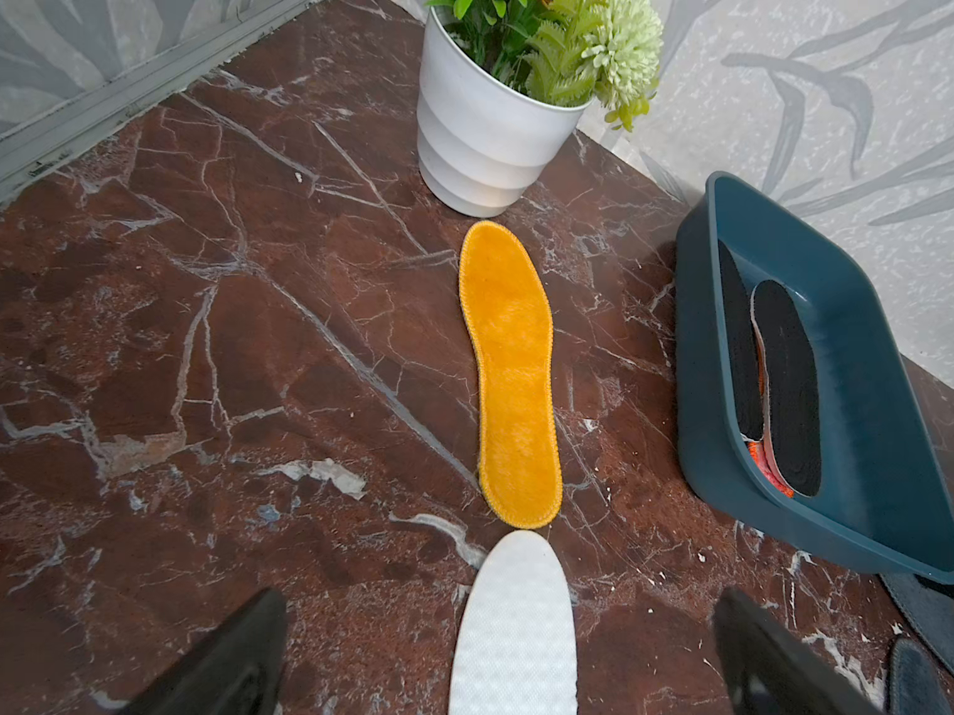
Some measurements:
how much to move the arm left or right and up or down so it lines up with the flower pot at x=491, y=134
Left 0.8 centimeters, up 9.5 centimeters.
How far in the gripper's pointing direction does the black foot-shaped insole at x=742, y=349 lie beyond the fingertips?
Approximately 30.0 centimeters.
Determine the left-right offset of the black foot-shaped insole at x=742, y=349 from the fingertips.
Right 22.4 centimeters.
